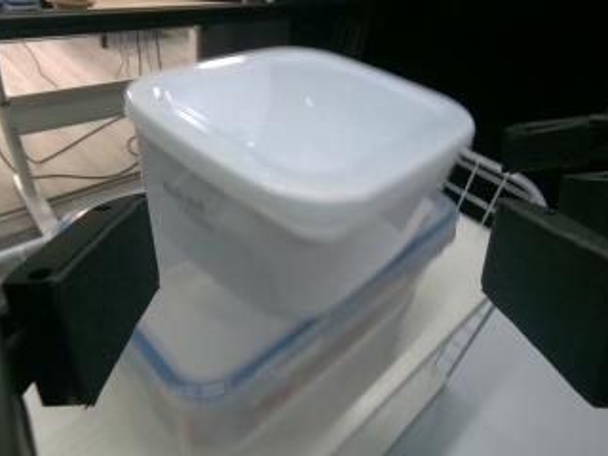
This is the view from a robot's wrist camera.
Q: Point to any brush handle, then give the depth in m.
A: brush handle not found
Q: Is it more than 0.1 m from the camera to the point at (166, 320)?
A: yep
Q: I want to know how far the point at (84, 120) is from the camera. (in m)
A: 1.543
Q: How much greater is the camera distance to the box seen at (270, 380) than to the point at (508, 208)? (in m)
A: 0.089
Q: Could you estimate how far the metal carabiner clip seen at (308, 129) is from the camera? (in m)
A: metal carabiner clip not visible
